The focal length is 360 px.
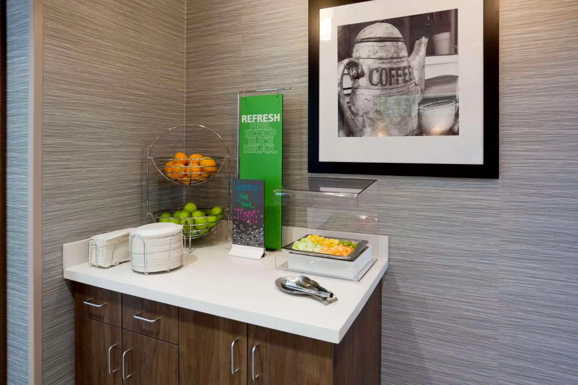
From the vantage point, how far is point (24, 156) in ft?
4.38

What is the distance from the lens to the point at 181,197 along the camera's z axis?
6.81ft

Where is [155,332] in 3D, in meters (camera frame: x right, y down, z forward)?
(-0.49, 0.51, 1.30)

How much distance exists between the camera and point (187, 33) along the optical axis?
205 centimetres

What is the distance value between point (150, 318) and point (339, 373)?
707 mm

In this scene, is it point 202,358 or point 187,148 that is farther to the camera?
point 187,148

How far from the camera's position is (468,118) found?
1.40m

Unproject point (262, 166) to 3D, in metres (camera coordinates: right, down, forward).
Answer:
(-0.13, -0.13, 1.76)

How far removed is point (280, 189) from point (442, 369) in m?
1.01

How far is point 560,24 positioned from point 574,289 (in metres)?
0.95

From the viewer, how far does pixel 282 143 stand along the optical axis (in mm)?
1779

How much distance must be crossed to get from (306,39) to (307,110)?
0.34 m

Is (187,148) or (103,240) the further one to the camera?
(187,148)

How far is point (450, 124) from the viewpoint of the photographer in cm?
143

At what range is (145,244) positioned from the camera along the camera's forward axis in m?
1.37

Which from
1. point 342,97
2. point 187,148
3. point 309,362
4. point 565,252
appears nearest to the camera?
point 309,362

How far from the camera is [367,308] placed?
4.38 feet

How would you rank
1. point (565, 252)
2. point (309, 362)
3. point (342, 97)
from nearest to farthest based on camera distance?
point (309, 362) < point (565, 252) < point (342, 97)

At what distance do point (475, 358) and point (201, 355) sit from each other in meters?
1.07

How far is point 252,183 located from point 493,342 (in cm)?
118

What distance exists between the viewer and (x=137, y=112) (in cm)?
174

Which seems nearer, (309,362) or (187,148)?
(309,362)

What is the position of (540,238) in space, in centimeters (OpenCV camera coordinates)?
(93, 17, 132)
